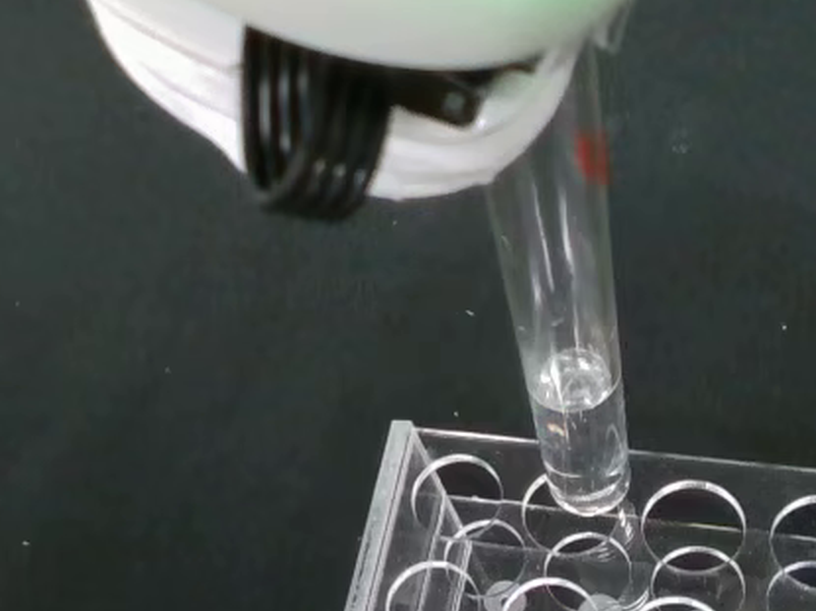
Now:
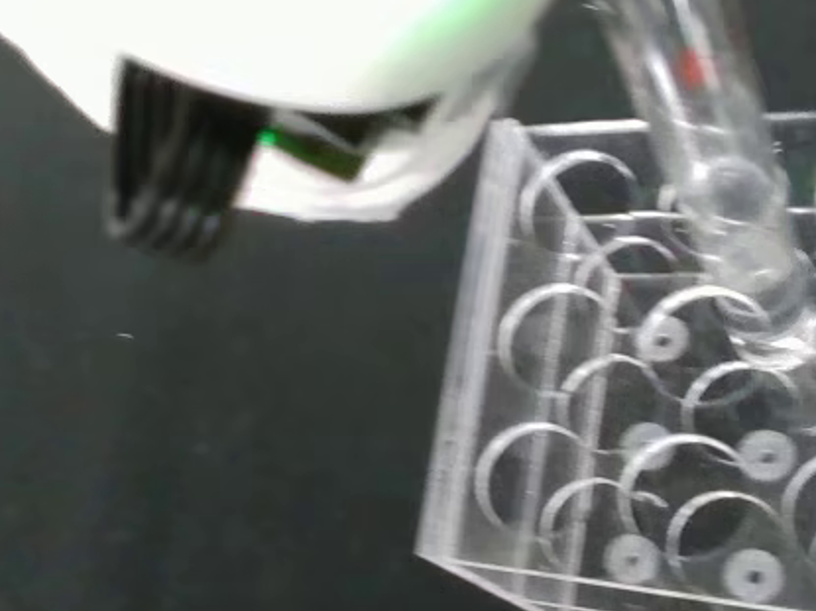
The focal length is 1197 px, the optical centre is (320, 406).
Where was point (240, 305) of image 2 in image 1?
[137, 530]
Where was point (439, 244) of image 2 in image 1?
[323, 498]
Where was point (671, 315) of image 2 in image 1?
[515, 586]
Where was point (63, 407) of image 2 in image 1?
out of view
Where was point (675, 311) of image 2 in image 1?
[519, 583]
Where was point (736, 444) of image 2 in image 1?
out of view
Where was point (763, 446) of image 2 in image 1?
out of view
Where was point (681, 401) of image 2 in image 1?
out of view
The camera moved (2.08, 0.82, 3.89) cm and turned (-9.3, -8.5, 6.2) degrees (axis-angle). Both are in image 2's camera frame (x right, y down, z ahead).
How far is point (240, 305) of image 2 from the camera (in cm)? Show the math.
In image 1: (137, 530)
Lens distortion: small
Without the rotation = (137, 530) rotated by (9.3, 8.5, -6.2) degrees = (320, 344)
Parallax in x = 320 - 240 = 80 px
Pixels from centre = 320 - 320 = 0 px
Depth = (focal length * move right - pixels from centre * move ahead) / parallax = (1197 * 2.08 - 0 * 3.89) / 80 = (2489.76 - 0) / 80 = 2489.76 / 80 = 31.1 cm
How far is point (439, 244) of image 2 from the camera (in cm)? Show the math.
In image 1: (323, 498)
Lens distortion: small
Without the rotation = (323, 498) rotated by (9.3, 8.5, -6.2) degrees = (502, 293)
Parallax in x = 502 - 439 = 63 px
Pixels from centre = 502 - 320 = 182 px
Depth = (focal length * move right - pixels from centre * move ahead) / parallax = (1197 * 2.08 - 182 * 3.89) / 63 = (2489.76 - 707.98) / 63 = 1781.78 / 63 = 28.3 cm
